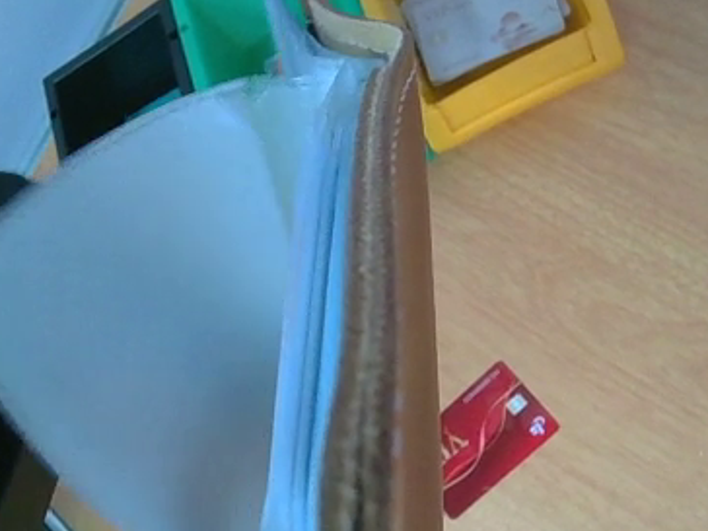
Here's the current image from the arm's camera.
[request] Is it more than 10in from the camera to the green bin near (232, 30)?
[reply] yep
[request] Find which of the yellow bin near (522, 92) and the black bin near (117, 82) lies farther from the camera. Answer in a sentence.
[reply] My answer is the black bin.
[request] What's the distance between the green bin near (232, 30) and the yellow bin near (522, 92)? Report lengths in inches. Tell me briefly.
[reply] Around 8.9in.
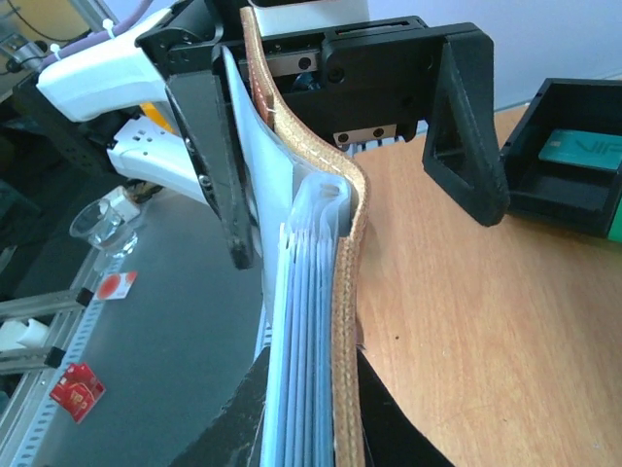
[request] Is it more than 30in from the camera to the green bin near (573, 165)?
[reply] nope
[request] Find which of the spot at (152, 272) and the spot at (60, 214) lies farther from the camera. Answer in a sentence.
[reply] My answer is the spot at (60, 214).
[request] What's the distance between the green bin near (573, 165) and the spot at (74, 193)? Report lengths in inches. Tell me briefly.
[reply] Around 147.9in.
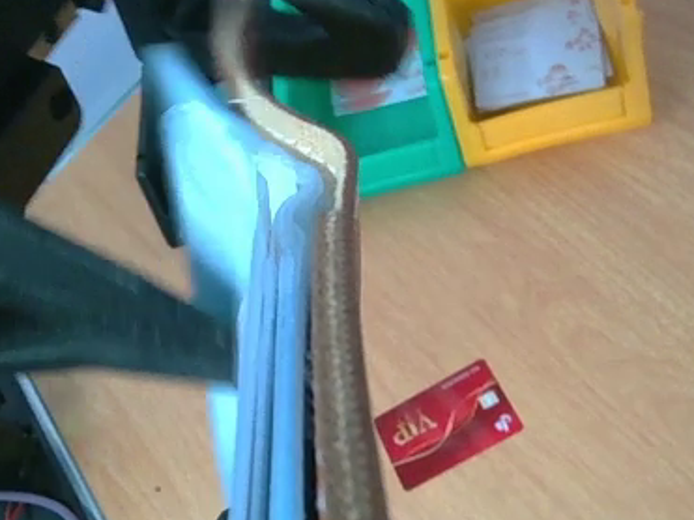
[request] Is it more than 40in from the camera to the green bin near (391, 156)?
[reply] nope
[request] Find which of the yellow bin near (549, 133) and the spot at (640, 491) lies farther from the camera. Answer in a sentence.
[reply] My answer is the yellow bin near (549, 133).
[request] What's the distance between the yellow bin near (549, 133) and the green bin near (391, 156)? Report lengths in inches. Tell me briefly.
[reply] Around 4.1in.
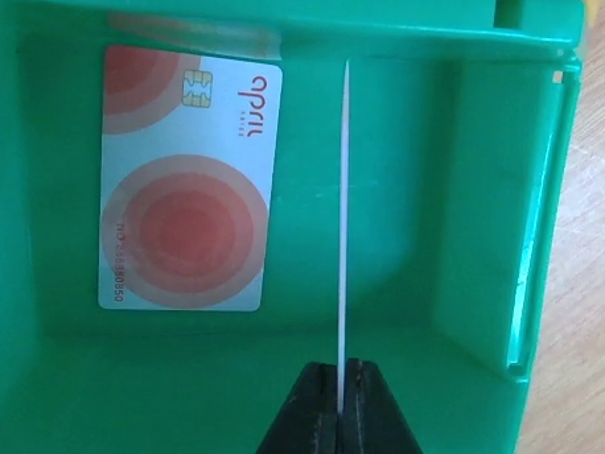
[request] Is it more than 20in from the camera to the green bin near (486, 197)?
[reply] nope
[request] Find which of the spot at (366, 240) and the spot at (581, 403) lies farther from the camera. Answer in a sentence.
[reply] My answer is the spot at (581, 403).
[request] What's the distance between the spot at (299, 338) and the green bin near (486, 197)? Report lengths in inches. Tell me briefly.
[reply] Around 3.2in.
